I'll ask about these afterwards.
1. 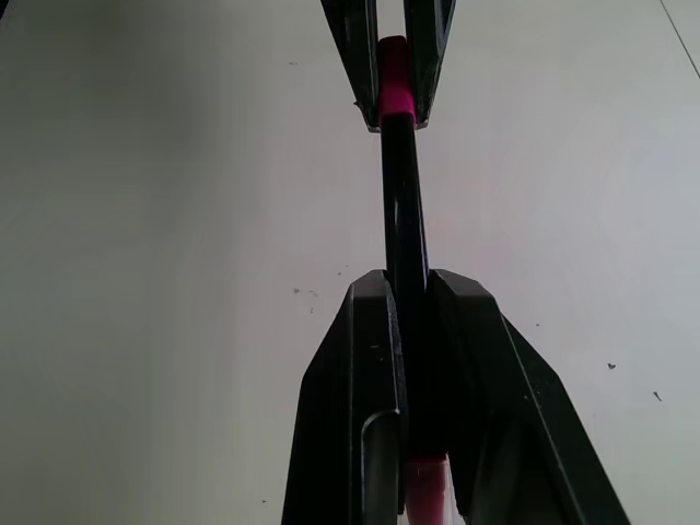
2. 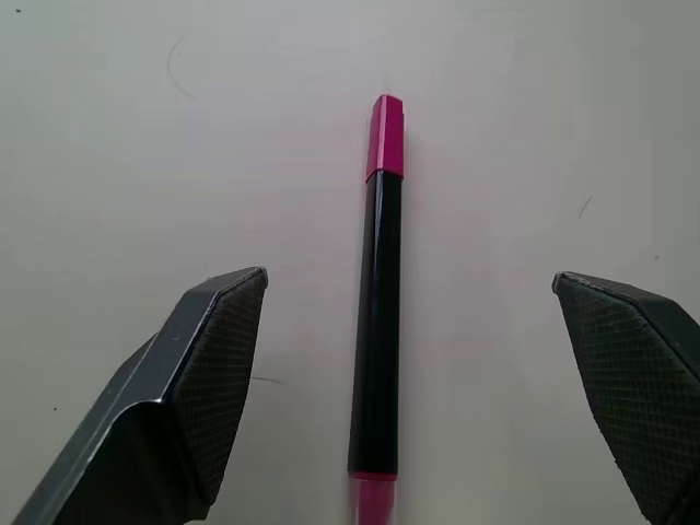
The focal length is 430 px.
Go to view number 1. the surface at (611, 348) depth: 17.5cm
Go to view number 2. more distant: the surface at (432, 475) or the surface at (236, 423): the surface at (432, 475)
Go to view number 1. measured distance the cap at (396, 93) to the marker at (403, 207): 3.3cm
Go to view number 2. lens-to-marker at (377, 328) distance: 11.6cm
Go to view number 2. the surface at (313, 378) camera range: 11.7cm
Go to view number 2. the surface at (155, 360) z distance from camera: 6.1cm
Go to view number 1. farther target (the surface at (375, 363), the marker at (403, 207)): the marker at (403, 207)
